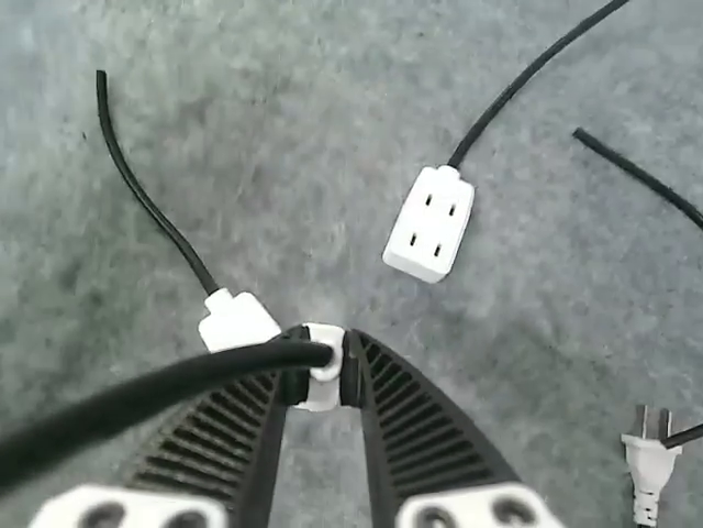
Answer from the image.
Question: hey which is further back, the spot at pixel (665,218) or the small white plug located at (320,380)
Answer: spot at pixel (665,218)

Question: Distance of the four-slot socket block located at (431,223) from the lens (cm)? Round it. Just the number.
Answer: 23

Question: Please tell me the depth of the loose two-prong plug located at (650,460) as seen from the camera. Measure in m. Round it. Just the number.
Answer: 0.23

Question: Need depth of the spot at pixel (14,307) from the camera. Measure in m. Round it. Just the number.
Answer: 0.22

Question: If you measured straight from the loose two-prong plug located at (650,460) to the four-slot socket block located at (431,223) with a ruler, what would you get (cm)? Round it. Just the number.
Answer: 15

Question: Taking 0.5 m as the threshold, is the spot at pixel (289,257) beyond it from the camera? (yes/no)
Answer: no

